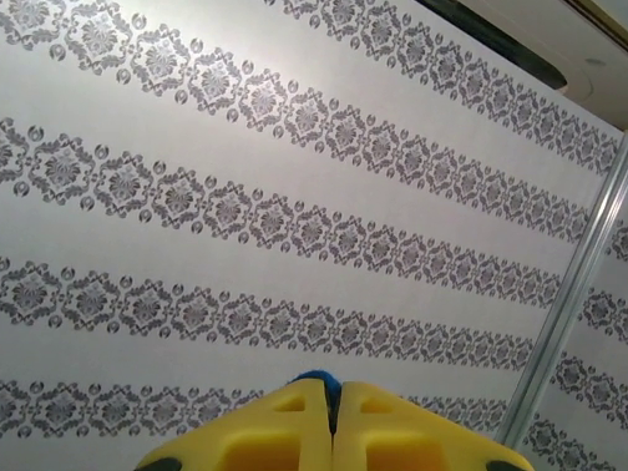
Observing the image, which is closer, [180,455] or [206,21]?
[180,455]

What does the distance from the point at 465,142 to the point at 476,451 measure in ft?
2.312

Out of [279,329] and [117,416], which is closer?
[117,416]

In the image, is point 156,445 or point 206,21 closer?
point 206,21

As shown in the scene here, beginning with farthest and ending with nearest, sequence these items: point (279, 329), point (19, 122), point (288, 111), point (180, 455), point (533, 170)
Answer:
point (533, 170) → point (279, 329) → point (288, 111) → point (19, 122) → point (180, 455)

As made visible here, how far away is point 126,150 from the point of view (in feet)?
1.681

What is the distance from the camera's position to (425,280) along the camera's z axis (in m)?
0.767

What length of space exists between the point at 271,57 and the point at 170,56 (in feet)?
0.366

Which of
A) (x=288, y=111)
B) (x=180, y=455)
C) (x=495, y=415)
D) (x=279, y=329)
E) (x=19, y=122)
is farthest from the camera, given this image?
(x=495, y=415)

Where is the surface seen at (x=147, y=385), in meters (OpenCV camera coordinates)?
(-0.202, 0.183, 0.604)

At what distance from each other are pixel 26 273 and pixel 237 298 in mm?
233

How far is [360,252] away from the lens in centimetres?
69.4

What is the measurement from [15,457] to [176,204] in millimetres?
335

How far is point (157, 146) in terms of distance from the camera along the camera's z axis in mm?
525

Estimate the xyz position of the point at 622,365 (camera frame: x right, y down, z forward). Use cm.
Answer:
(53.6, 22.6, 82.9)

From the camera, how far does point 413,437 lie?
0.071m

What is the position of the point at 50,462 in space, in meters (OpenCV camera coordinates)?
(-0.306, 0.264, 0.577)

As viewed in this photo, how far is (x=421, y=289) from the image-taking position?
768 millimetres

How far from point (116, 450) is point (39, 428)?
0.097 m

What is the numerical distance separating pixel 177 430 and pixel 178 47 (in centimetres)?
46.8

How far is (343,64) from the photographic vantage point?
594mm

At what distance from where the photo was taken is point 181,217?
1.840ft

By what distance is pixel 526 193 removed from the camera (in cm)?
81.1
